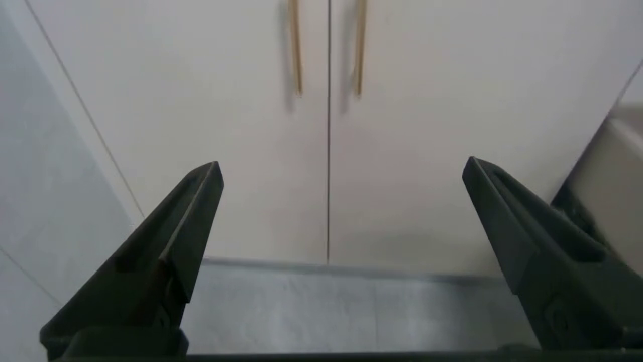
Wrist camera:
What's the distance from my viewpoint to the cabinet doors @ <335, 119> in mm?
499 mm
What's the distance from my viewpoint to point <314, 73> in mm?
454 mm
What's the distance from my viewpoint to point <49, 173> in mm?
511 mm
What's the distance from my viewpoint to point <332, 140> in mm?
524 mm
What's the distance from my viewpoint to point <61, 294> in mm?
545 mm
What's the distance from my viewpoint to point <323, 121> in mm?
502 mm
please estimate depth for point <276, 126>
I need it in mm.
516 mm
